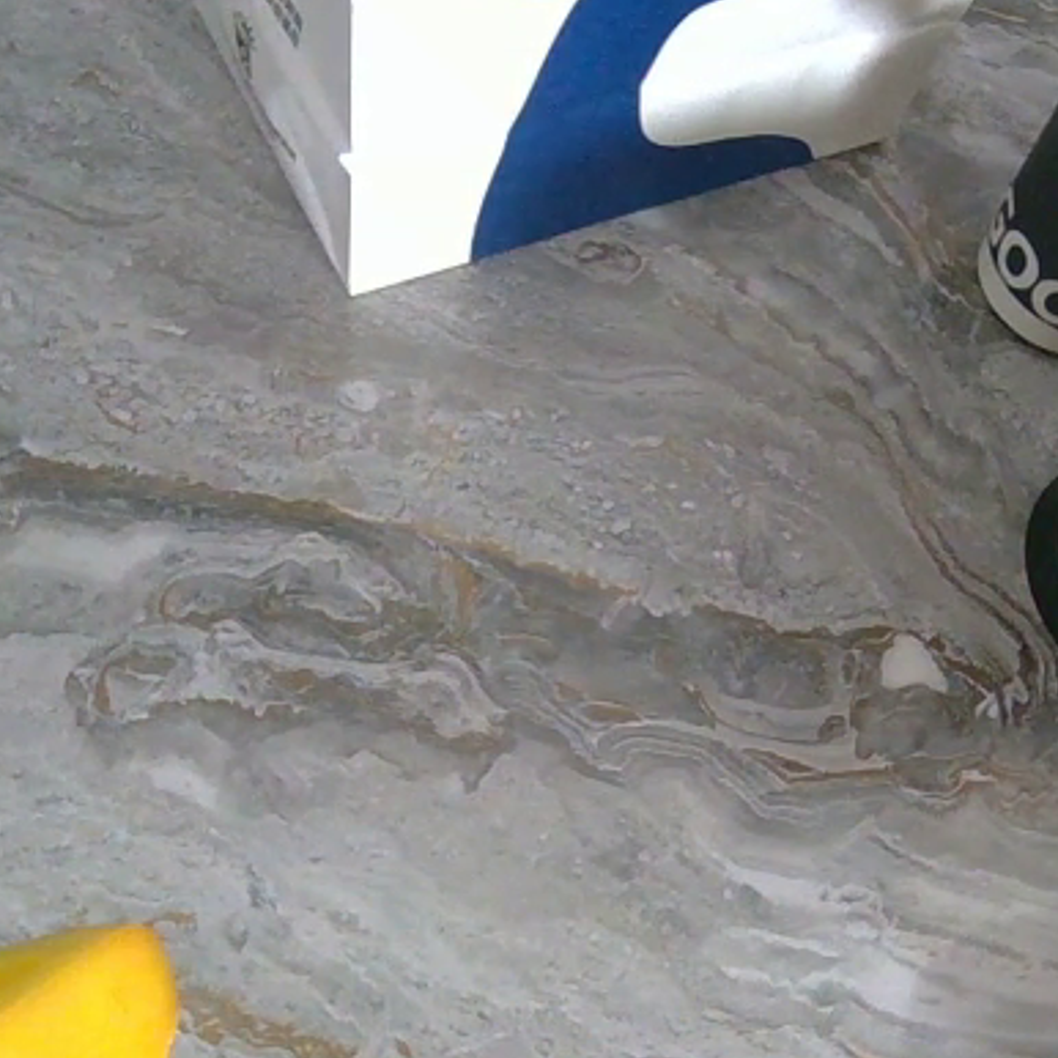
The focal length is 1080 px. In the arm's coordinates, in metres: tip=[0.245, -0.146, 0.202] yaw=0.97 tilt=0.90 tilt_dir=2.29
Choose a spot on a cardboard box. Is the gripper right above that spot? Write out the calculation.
Cardboard box: pixel (470, 91)
Spot straight below the gripper: (471, 1033)
Error right in the image: about -0.028 m
Error up in the image: about 0.212 m
Image right, in the arm's axes = (cos(yaw), sin(yaw)) = (cos(0.97), sin(0.97)) = (0.565, 0.825)
Image up, in the arm's axes = (-sin(yaw), cos(yaw)) = (-0.825, 0.565)
Move = error right * image right + error up * image up = -0.028 * (0.565, 0.825) + 0.212 * (-0.825, 0.565) = (-0.191, 0.097) m
Target = tip + move = (0.245, -0.146) + (-0.191, 0.097) = (0.054, -0.049) m
Length of the move = sqrt((-0.191)^2 + 0.097^2) = 0.214 m
Lined up (within 0.02 m)? 0.214 >= 0.02, so no
